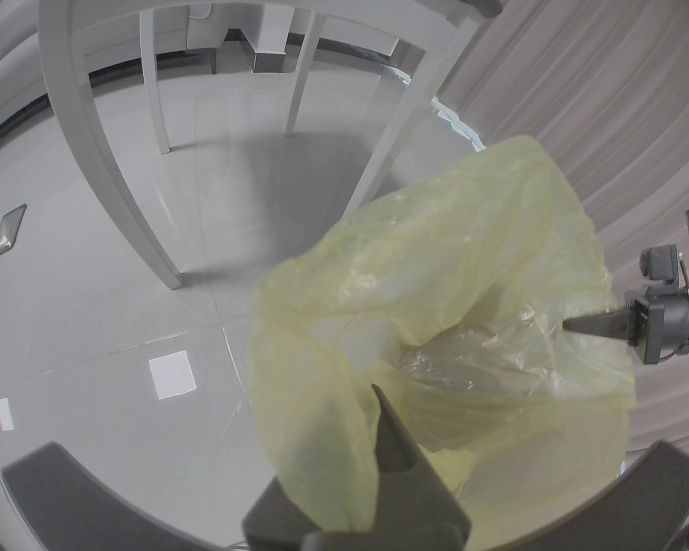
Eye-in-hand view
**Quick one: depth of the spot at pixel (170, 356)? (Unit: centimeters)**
26.8 cm.

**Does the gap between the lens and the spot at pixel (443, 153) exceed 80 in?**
no

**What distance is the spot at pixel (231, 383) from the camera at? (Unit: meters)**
About 0.285 m from the camera.

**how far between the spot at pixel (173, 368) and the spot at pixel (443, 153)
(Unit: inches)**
~44.5 in

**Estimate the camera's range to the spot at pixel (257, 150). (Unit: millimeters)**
497 mm, roughly.

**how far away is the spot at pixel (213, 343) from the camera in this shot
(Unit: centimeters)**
Roughly 30.0 cm from the viewpoint.

